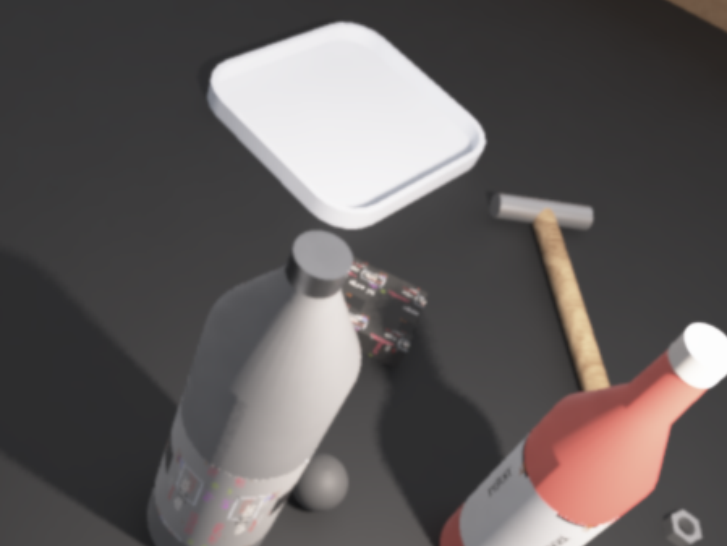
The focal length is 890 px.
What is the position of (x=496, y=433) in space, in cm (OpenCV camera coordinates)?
(11.6, 13.9, 78.6)

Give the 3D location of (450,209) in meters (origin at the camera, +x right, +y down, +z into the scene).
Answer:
(0.092, -0.067, 0.944)

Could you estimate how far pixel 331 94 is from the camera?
39.17 inches

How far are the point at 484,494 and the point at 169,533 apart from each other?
0.727 ft

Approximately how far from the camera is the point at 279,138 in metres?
0.925

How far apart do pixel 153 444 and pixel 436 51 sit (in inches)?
25.65

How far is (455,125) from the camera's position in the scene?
3.380 feet

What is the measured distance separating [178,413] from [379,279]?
0.316 metres

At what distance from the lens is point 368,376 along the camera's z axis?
0.780m

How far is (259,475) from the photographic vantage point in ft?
1.687

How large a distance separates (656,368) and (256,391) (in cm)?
22.6

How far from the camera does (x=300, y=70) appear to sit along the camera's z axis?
3.296 feet

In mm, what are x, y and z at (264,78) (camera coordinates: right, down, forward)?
(-110, -215, 977)

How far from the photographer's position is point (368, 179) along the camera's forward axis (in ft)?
3.048

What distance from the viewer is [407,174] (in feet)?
3.125

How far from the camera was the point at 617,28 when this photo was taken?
129.4 centimetres
